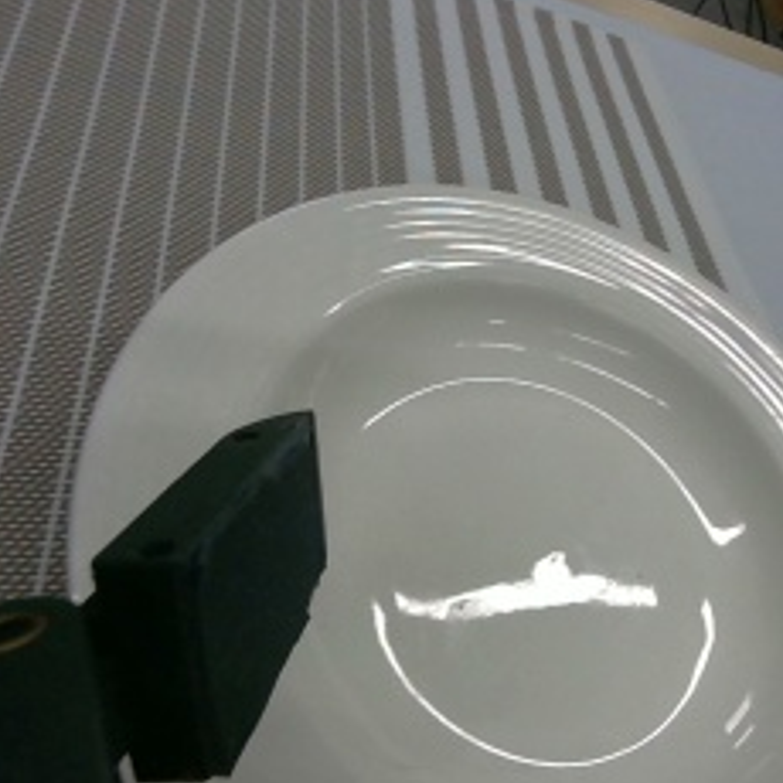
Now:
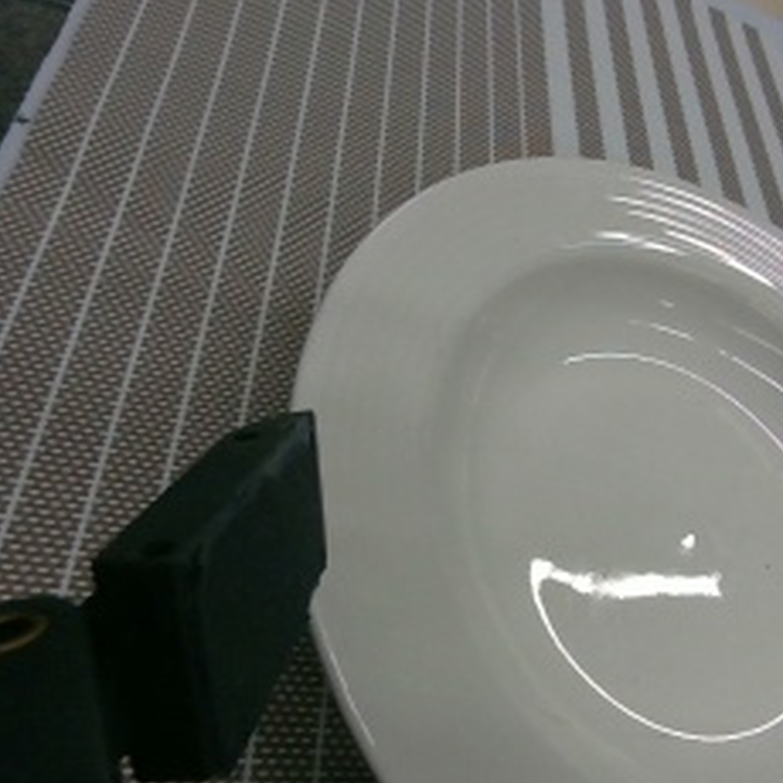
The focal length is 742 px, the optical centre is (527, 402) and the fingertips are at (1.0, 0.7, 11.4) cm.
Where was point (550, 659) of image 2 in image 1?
[395, 703]
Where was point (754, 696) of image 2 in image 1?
[622, 716]
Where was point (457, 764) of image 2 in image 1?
out of view
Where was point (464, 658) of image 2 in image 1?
[279, 714]
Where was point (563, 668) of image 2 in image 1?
[411, 710]
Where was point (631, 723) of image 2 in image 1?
[488, 758]
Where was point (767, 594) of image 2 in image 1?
[641, 609]
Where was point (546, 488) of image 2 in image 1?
[395, 520]
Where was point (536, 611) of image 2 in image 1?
[381, 652]
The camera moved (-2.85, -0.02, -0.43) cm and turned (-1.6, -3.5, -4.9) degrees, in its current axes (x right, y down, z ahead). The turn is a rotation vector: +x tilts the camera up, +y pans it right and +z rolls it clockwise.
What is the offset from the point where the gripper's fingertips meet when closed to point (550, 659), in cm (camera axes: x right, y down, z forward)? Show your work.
Same point in image 1: (395, 703)
Lens distortion: small
Corrected for the turn = (395, 703) rotated by (1.6, 3.5, 4.9) degrees = (419, 666)
Disparity in x = 419 − 550 = -131 px
Pixels from centre = 419 − 527 = -108 px
Depth = (focal length × move right − pixels from centre × move ahead) ÷ disparity = (742 × (-2.85) − (-108) × (-0.43)) ÷ (-131) = (-2114.7 − 46.44) ÷ (-131) = -2161.14 ÷ (-131) = 16.5 cm
Right of the camera = (x − centre x) × depth ÷ focal length = (550 − 527) × 16.5 ÷ 742 = 0.5 cm
Down from the camera = (y − centre y) × depth ÷ focal length = (659 − 402) × 16.5 ÷ 742 = 5.7 cm
Offset = (right, down, depth) − fingertips = (0.5, 5.7, 16.5) − (1.0, 0.7, 11.4) = (-0.5, 5.0, 5.1) cm
Between the fingers? no
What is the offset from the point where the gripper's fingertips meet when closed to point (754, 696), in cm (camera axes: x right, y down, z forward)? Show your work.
Same point in image 1: (622, 716)
Lens distortion: small
Corrected for the turn = (622, 716) rotated by (1.6, 3.5, 4.9) degrees = (641, 703)
Disparity in x = 641 − 754 = -113 px
Pixels from centre = 641 − 527 = 114 px
Depth = (focal length × move right − pixels from centre × move ahead) ÷ disparity = (742 × (-2.85) − 114 × (-0.43)) ÷ (-113) = (-2114.7 − (-49.02)) ÷ (-113) = -2065.68 ÷ (-113) = 18.3 cm
Right of the camera = (x − centre x) × depth ÷ focal length = (754 − 527) × 18.3 ÷ 742 = 5.6 cm
Down from the camera = (y − centre y) × depth ÷ focal length = (696 − 402) × 18.3 ÷ 742 = 7.3 cm
Offset = (right, down, depth) − fingertips = (5.6, 7.3, 18.3) − (1.0, 0.7, 11.4) = (4.6, 6.6, 6.9) cm
Between the fingers? no
